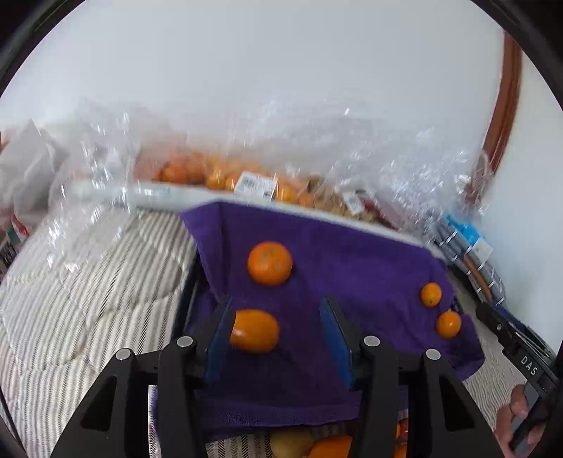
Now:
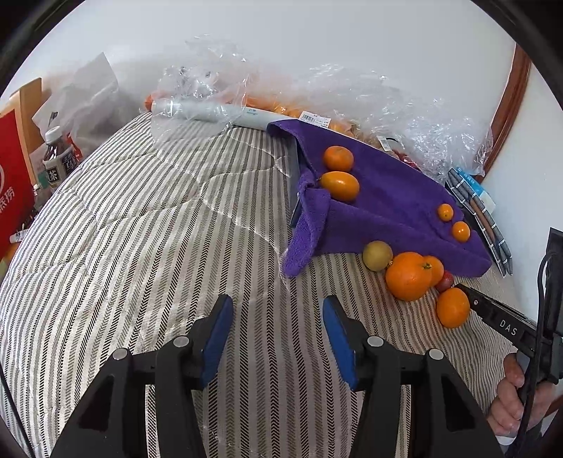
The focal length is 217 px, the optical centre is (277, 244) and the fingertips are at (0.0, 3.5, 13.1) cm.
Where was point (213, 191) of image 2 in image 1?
[98, 345]
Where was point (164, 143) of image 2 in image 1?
[71, 252]
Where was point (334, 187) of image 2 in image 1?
[239, 342]
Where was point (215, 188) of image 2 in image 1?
[101, 340]
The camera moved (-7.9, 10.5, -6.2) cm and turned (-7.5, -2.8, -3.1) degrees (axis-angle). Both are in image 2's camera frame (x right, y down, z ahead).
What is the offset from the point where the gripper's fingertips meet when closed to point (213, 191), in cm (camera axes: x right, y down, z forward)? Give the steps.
Same point in image 1: (98, 345)
Lens distortion: too large to triangulate
Depth ≈ 18.9 cm
Right of the camera ≈ -6.0 cm
Down from the camera ≈ -4.8 cm
Offset = (right, down, depth) - fingertips = (-6.0, -4.8, 18.9) - (0.0, 3.5, 13.1) = (-6.0, -8.3, 5.8) cm
Would the fingertips close on that exact spot? no
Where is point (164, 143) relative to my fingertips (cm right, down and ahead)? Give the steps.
Same point in image 1: (71, 252)
Lens distortion: too large to triangulate
Depth ≈ 22.7 cm
Right of the camera ≈ -14.4 cm
Down from the camera ≈ -12.8 cm
Offset = (right, down, depth) - fingertips = (-14.4, -12.8, 22.7) - (0.0, 3.5, 13.1) = (-14.4, -16.3, 9.6) cm
Would the fingertips close on that exact spot? no
